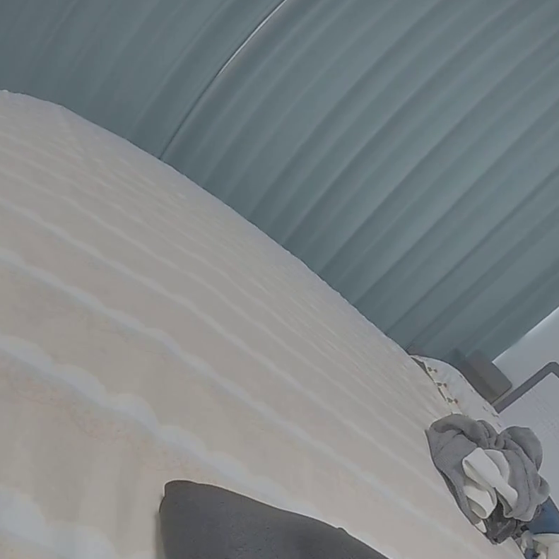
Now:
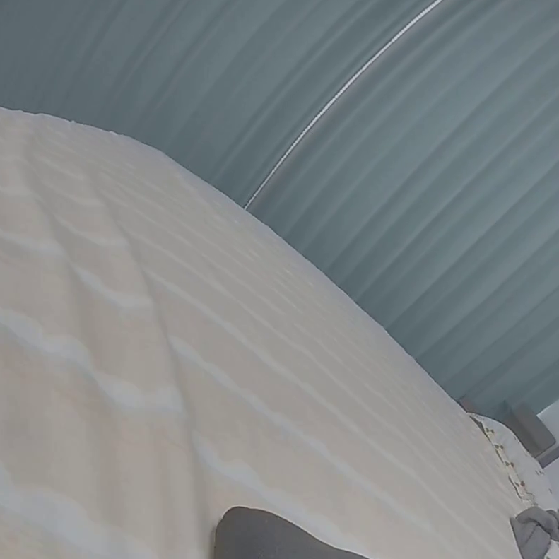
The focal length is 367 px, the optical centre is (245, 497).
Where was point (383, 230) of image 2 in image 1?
[306, 170]
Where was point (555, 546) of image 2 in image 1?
[479, 452]
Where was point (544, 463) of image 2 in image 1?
[499, 407]
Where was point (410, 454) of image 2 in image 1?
[206, 295]
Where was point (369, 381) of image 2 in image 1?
[190, 247]
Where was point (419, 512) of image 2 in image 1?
[151, 320]
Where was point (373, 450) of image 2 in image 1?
[101, 262]
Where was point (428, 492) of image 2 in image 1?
[209, 323]
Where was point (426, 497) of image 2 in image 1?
[200, 324]
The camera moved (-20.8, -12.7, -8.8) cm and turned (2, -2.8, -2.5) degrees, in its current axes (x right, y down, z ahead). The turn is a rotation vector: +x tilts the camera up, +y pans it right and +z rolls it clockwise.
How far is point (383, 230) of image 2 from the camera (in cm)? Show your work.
In image 1: (306, 170)
Lens distortion: too large to triangulate
Depth ≈ 119.8 cm
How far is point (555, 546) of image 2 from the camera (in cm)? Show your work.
In image 1: (479, 452)
Lens distortion: too large to triangulate
Depth ≈ 55.0 cm
